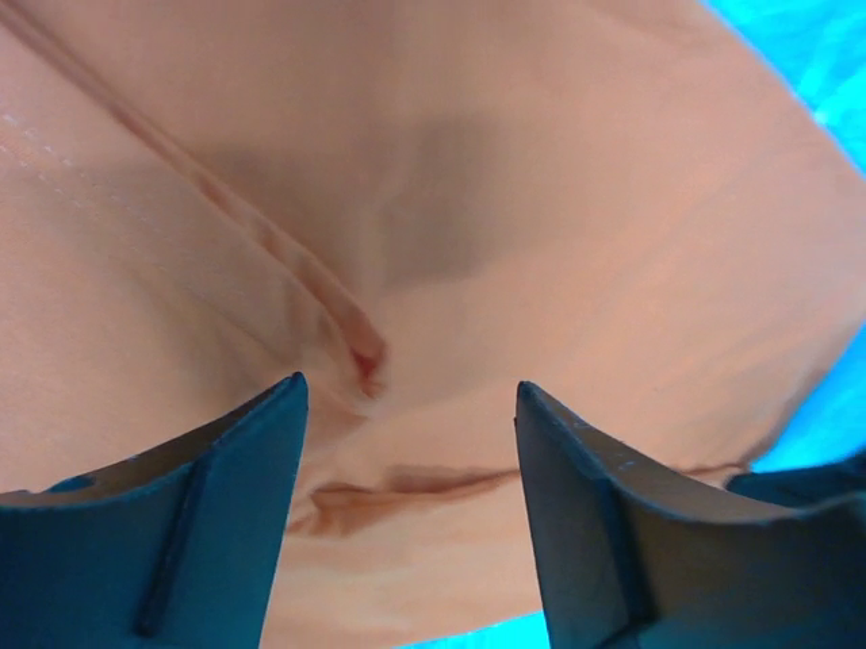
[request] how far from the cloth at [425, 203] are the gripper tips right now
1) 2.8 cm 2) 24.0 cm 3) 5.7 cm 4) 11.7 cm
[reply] 3)
